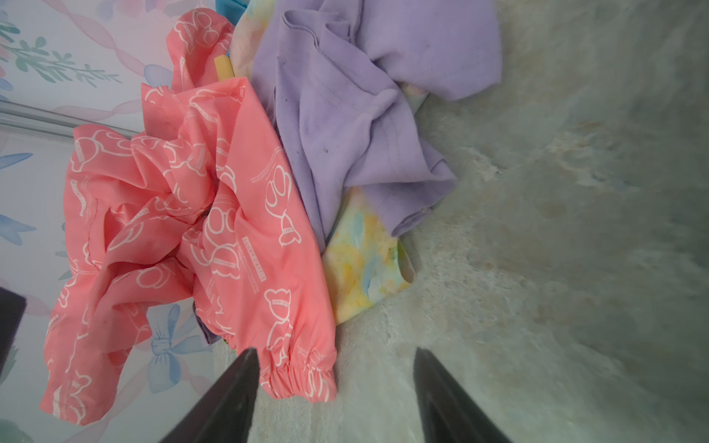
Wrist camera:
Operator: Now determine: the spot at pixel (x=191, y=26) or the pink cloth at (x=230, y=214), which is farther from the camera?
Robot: the spot at pixel (x=191, y=26)
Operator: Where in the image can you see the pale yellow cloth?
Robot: (x=365, y=264)
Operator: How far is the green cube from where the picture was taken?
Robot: There isn't a green cube in this view.
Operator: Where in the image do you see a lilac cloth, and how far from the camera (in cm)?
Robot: (x=365, y=114), 15.7 cm
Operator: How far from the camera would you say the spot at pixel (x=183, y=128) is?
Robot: 24.8 cm
